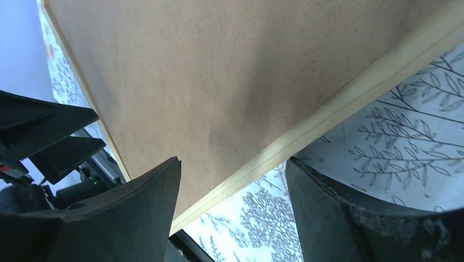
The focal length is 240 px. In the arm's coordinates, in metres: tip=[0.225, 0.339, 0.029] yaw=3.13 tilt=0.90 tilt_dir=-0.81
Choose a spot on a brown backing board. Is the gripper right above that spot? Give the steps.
Brown backing board: at (224, 73)
Going straight down, the gripper lands at: (251, 154)
Error right in the picture ≈ -0.023 m
Error up in the picture ≈ 0.054 m
Picture right, in the arm's axes = (cos(yaw), sin(yaw)) = (cos(3.13), sin(3.13)) = (-1.000, 0.012)
Picture up, in the arm's axes = (-sin(yaw), cos(yaw)) = (-0.012, -1.000)
Move = error right × picture right + error up × picture up = -0.023 × (-1.000, 0.012) + 0.054 × (-0.012, -1.000) = (0.022, -0.054) m
New position = tip + move = (0.225, 0.339) + (0.022, -0.054) = (0.247, 0.285) m
Length of the move = √(0.022² + (-0.054)²) = 0.058 m
Lined up (within 0.02 m)? 0.058 ≥ 0.02, so no
